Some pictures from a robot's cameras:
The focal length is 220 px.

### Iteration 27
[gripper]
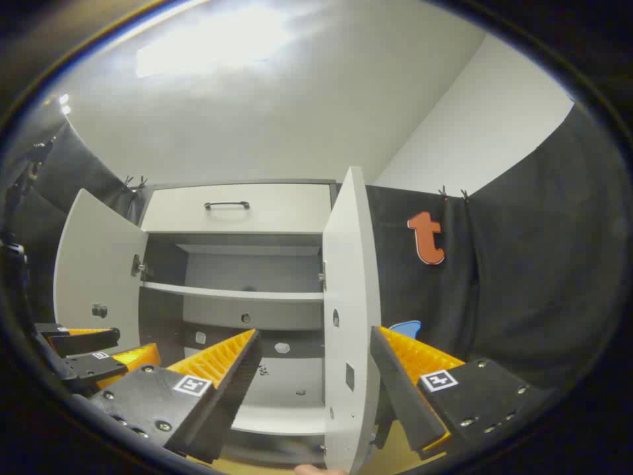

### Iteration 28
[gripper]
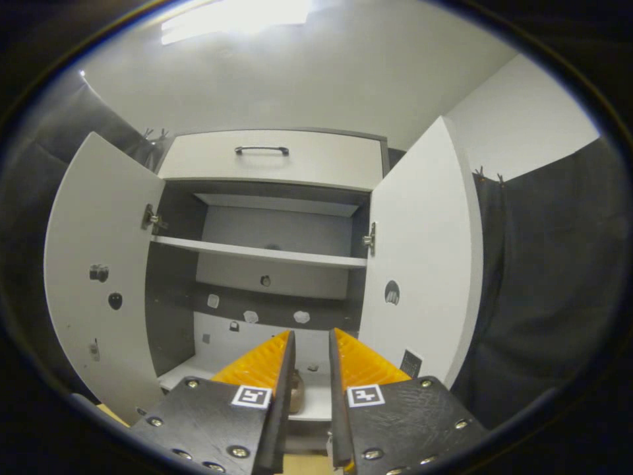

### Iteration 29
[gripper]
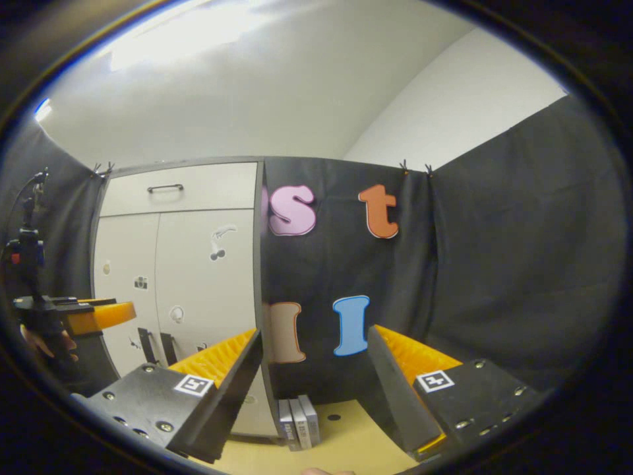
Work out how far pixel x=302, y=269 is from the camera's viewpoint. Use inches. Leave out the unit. 31.5
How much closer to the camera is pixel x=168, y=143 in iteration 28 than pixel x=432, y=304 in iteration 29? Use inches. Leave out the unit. 16.0
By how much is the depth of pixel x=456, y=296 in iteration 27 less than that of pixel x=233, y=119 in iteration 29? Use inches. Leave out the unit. 41.5
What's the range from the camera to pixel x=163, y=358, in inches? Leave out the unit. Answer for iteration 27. 16.6
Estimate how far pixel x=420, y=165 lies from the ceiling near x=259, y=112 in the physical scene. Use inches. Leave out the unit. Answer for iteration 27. 60.6
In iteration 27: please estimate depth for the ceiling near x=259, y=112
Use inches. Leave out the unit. 62.3
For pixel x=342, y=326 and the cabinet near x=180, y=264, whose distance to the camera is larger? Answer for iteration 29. pixel x=342, y=326
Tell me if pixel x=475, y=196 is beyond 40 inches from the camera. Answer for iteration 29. no
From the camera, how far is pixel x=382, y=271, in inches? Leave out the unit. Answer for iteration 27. 30.7
